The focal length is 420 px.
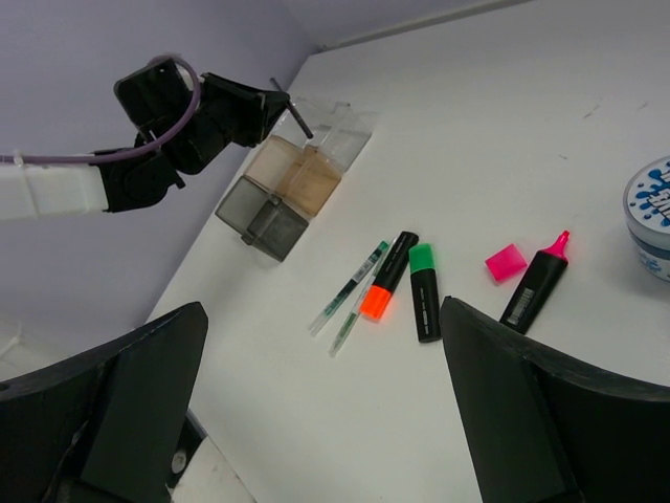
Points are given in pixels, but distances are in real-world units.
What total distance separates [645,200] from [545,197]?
0.125m

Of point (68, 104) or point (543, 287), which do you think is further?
point (68, 104)

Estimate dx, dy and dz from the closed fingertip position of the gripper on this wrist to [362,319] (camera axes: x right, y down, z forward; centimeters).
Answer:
(3.4, 5.3, 31.7)

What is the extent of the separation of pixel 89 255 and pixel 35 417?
79.9 cm

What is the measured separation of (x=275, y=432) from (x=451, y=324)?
39.5 cm

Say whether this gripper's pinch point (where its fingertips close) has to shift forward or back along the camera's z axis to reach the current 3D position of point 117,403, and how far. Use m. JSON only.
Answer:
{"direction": "back", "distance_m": 0.060}

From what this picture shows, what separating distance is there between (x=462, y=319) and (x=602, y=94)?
1.290ft

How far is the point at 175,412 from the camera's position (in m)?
0.120

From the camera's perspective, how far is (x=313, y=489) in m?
0.405

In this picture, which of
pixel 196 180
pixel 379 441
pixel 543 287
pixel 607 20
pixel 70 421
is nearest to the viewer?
pixel 70 421

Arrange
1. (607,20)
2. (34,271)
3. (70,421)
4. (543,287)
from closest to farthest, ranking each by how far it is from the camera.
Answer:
1. (70,421)
2. (543,287)
3. (607,20)
4. (34,271)

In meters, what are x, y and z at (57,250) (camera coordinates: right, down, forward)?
(-0.493, -0.006, 0.721)

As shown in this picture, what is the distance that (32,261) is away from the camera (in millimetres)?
703

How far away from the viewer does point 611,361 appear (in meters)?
0.296

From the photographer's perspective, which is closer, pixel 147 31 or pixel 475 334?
pixel 475 334

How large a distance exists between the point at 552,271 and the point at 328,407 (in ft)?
0.851

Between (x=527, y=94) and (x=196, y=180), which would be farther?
(x=196, y=180)

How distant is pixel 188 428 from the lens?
56.5cm

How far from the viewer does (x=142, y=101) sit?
1.426 ft

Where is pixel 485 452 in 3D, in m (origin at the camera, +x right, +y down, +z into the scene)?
(0.038, 0.051, 0.106)

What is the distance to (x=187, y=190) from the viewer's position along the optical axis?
0.834 meters

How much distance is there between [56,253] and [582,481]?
0.846 metres

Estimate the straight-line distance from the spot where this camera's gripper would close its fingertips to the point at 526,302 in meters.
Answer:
0.253

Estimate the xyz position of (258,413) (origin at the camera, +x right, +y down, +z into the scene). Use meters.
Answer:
(-0.096, 0.194, 0.503)

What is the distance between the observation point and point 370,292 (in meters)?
0.456

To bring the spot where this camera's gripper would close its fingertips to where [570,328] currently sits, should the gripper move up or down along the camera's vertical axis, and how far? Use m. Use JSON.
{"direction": "down", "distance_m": 0.039}

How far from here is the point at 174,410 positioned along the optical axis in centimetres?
11.9
